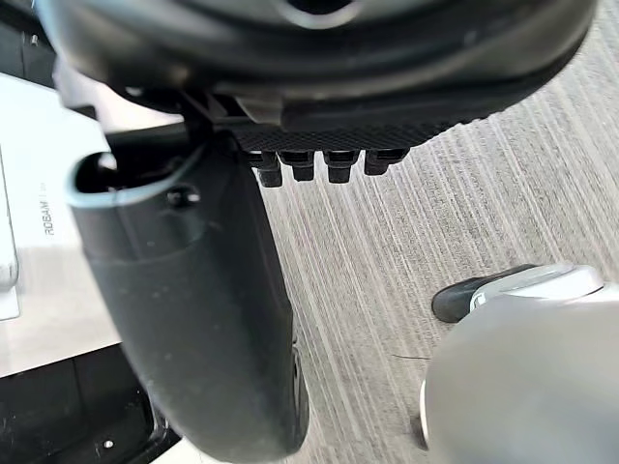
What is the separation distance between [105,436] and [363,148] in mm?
361

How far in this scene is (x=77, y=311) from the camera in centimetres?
27.7

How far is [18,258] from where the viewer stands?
24.3cm

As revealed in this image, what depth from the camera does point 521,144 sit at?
554 millimetres

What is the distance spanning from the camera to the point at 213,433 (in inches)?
2.43

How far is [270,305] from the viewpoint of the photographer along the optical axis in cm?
5.9

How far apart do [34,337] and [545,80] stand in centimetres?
35.6

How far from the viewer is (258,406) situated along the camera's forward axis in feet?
0.200

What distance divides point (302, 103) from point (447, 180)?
0.612 m

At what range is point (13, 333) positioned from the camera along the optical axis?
9.03 inches

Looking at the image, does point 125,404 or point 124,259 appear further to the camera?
point 125,404

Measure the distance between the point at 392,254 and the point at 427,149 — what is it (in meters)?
0.233

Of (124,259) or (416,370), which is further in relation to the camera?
(416,370)

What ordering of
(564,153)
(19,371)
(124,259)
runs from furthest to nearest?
(564,153) > (19,371) > (124,259)

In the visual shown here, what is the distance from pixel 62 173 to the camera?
0.994 feet

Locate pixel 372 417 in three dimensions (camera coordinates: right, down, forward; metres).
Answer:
(0.121, 0.391, 0.631)

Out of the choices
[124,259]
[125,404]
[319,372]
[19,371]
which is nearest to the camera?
[124,259]

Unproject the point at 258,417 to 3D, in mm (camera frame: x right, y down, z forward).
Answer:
(-12, 38, 62)

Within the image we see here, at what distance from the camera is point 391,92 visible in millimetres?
51

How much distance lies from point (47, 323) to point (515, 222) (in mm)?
687

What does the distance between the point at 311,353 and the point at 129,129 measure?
704 millimetres

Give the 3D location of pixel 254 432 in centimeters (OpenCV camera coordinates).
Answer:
(-1.3, 4.3, 6.4)

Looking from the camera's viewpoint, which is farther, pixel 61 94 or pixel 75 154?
pixel 75 154
